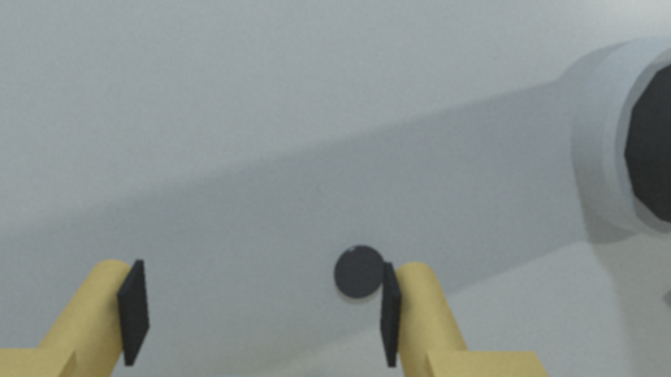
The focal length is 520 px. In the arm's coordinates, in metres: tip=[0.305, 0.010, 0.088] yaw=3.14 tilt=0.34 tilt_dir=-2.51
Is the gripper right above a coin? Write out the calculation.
Coin: pixel (359, 272)
Spot straight below the gripper: (241, 249)
Error right in the picture ≈ 0.046 m
Error up in the picture ≈ -0.012 m
Picture right, in the arm's axes = (cos(yaw), sin(yaw)) = (cos(3.14), sin(3.14)) = (-1.000, 0.002)
Picture up, in the arm's axes = (-sin(yaw), cos(yaw)) = (-0.002, -1.000)
Move = error right × picture right + error up × picture up = 0.046 × (-1.000, 0.002) + (-0.012) × (-0.002, -1.000) = (-0.046, 0.012) m
New position = tip + move = (0.305, 0.010) + (-0.046, 0.012) = (0.259, 0.022) m
Length of the move = √((-0.046)² + 0.012²) = 0.048 m
Lined up (within 0.02 m)? 0.048 ≥ 0.02, so no
